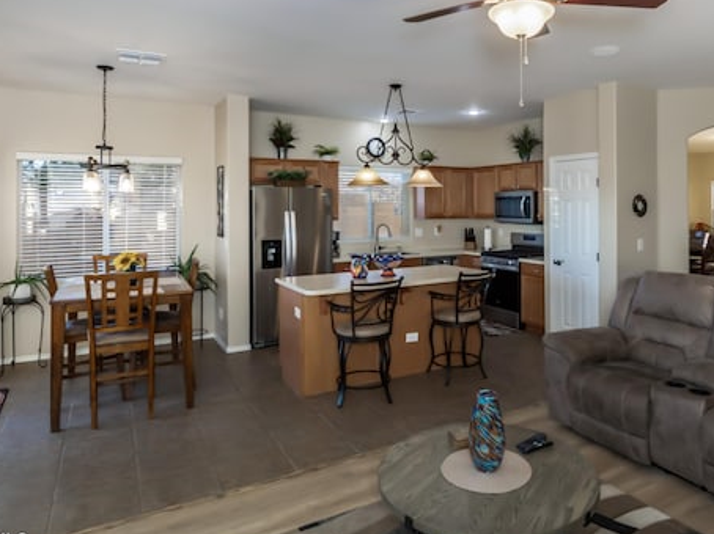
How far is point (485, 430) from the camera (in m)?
2.146
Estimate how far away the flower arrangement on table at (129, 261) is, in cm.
445.7
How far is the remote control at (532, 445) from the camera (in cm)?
240.9
